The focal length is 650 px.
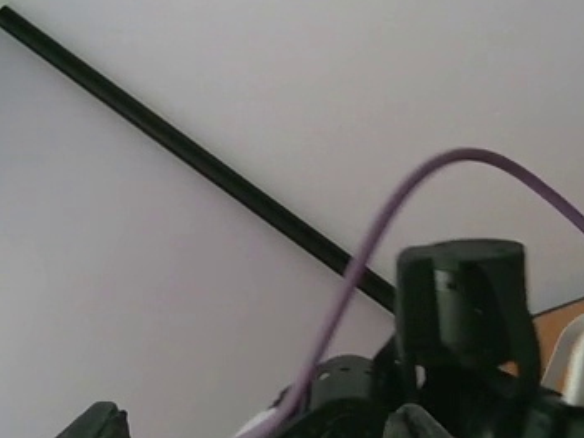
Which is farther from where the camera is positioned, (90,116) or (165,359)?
(90,116)

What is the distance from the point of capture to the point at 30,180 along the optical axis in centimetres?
99.8

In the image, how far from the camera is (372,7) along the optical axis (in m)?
0.660

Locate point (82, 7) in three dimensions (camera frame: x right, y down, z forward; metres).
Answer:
(-0.317, -0.319, 0.952)

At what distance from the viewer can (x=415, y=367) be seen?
35.9cm

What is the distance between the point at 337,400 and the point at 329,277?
29.46 inches

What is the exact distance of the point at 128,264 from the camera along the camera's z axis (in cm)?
99.6

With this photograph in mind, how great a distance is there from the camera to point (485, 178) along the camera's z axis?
0.764m

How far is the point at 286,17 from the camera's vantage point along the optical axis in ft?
2.418

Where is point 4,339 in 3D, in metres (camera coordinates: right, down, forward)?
(-0.411, 0.172, 0.902)

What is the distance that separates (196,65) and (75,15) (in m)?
0.239

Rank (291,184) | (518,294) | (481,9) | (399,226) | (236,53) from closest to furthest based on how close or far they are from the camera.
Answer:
(518,294), (481,9), (236,53), (399,226), (291,184)

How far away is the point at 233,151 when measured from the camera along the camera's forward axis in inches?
40.50

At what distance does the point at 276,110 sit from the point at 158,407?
458mm

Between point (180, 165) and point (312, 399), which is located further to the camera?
point (180, 165)

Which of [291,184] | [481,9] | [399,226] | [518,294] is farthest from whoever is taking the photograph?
[291,184]

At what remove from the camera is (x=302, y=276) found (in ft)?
3.541

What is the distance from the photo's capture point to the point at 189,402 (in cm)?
95.3

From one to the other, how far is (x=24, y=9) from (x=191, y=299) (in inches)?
22.15

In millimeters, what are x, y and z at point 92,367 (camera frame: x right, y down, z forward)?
(-290, 215, 926)

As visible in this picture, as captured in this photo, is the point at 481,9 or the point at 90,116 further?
the point at 90,116

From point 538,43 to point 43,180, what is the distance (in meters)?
0.745

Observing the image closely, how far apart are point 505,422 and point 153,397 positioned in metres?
0.707
